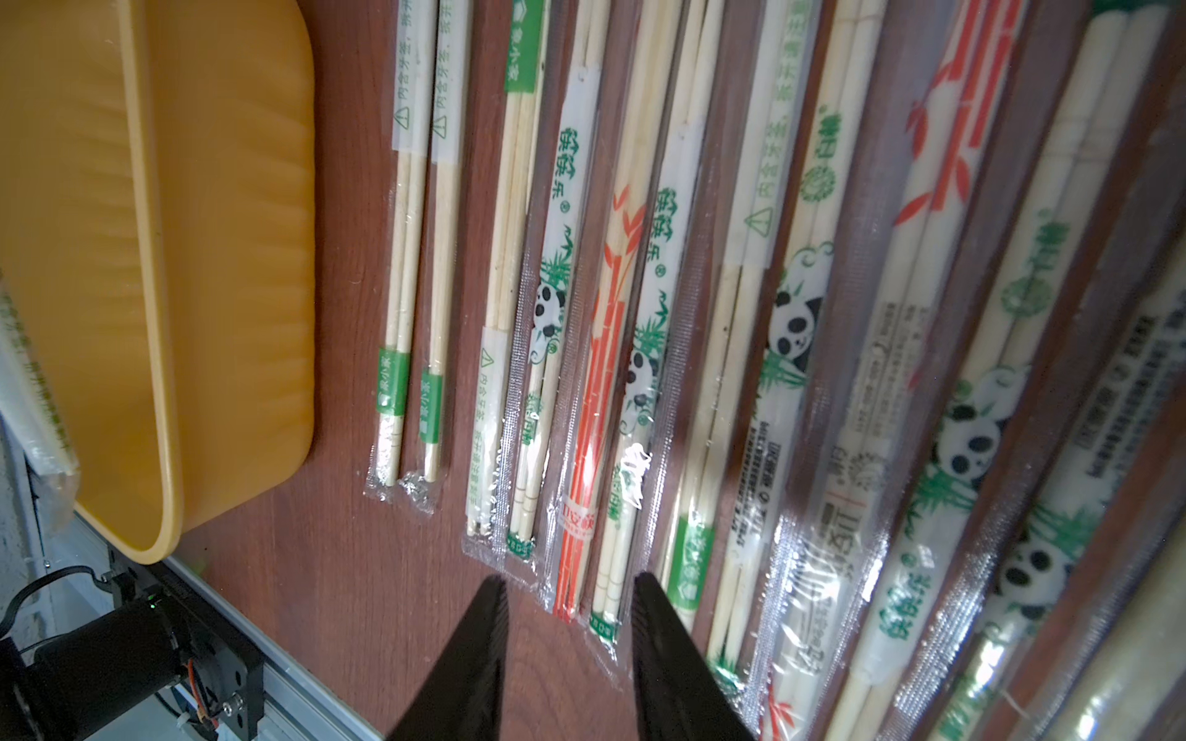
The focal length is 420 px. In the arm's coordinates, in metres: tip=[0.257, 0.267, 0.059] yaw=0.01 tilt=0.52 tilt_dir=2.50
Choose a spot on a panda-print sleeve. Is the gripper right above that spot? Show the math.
Panda-print sleeve: at (640, 359)
Spot straight below the gripper: (638, 514)
Gap right in the image: about -0.001 m
Gap up in the image: about 0.047 m
Image right, in the arm's axes = (cos(yaw), sin(yaw)) = (cos(0.01), sin(0.01)) = (1.000, 0.010)
Image up, in the arm's axes = (-sin(yaw), cos(yaw)) = (-0.010, 1.000)
Move = gap right * image right + gap up * image up = -0.001 * (1.000, 0.010) + 0.047 * (-0.010, 1.000) = (-0.001, 0.047) m
New position = tip + move = (0.257, 0.267) + (-0.001, 0.047) = (0.256, 0.314) m
Distance to move = sqrt((-0.001)^2 + 0.047^2) = 0.047 m
Lined up (within 0.02 m)? 0.047 >= 0.02, so no
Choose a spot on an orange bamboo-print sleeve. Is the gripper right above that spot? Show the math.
Orange bamboo-print sleeve: at (594, 359)
Spot straight below the gripper: (638, 514)
Gap right in the image: about -0.016 m
Gap up in the image: about 0.046 m
Image right, in the arm's axes = (cos(yaw), sin(yaw)) = (cos(0.01), sin(0.01)) = (1.000, 0.010)
Image up, in the arm's axes = (-sin(yaw), cos(yaw)) = (-0.010, 1.000)
Move = gap right * image right + gap up * image up = -0.016 * (1.000, 0.010) + 0.046 * (-0.010, 1.000) = (-0.016, 0.046) m
New position = tip + move = (0.257, 0.267) + (-0.016, 0.046) = (0.241, 0.313) m
Distance to move = sqrt((-0.016)^2 + 0.046^2) = 0.049 m
Lined up (within 0.02 m)? 0.049 >= 0.02, so no
